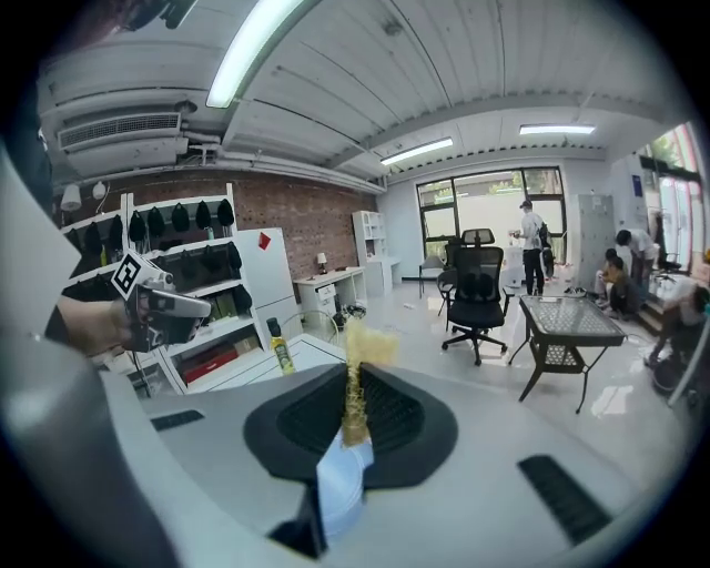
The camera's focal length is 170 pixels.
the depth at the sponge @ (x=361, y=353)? about 0.11 meters
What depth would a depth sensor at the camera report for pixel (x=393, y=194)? about 4.21 meters
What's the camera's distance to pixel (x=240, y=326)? about 1.50 meters
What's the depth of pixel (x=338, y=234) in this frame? about 3.51 meters
